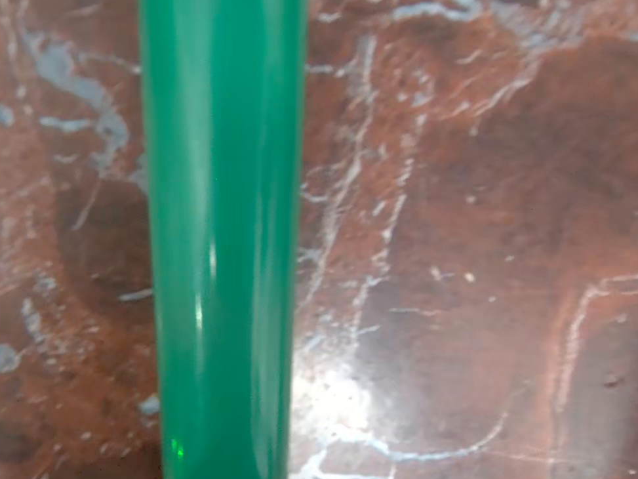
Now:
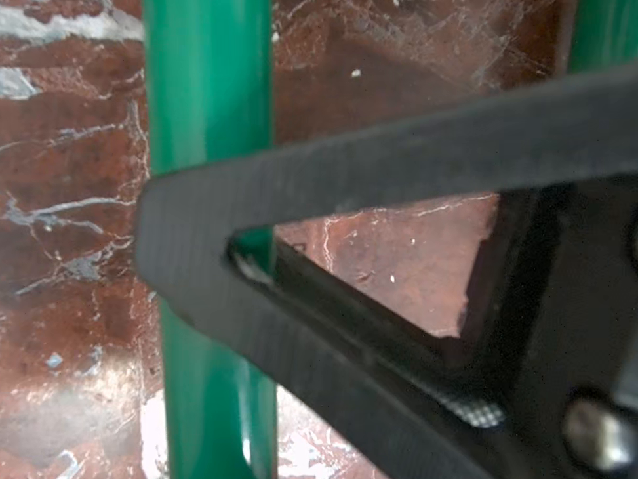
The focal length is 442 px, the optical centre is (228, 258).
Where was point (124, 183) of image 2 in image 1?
[319, 166]
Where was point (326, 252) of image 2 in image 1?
[573, 337]
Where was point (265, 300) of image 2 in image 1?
moved
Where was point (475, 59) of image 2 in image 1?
out of view
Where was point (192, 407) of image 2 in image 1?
moved
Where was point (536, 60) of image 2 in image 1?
out of view
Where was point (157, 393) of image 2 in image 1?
out of view
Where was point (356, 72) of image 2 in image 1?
out of view
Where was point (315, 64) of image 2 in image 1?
out of view
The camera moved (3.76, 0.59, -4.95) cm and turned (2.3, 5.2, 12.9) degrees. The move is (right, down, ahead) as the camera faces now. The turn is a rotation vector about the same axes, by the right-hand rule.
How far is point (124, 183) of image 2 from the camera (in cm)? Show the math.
Same point in image 1: (319, 166)
Lens distortion: small
With the camera's turn undone = (319, 166) rotated by (-2.3, -5.2, -12.9) degrees = (257, 172)
Disparity in x = 257 − 124 = 133 px
Pixels from centre = 257 − 228 = 29 px
Depth = (focal length × move right − pixels from centre × move ahead) / disparity = (442 × 3.76 − 29 × (-4.95)) / 133 = (1661.92 − (-143.55)) / 133 = 1805.47 / 133 = 13.6 cm
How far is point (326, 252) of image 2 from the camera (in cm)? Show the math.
Same point in image 1: (573, 337)
Lens distortion: small
With the camera's turn undone = (573, 337) rotated by (-2.3, -5.2, -12.9) degrees = (524, 279)
Disparity in x = 524 − 326 = 198 px
Pixels from centre = 524 − 228 = 296 px
Depth = (focal length × move right − pixels from centre × move ahead) / disparity = (442 × 3.76 − 296 × (-4.95)) / 198 = (1661.92 − (-1465.2)) / 198 = 3127.12 / 198 = 15.8 cm
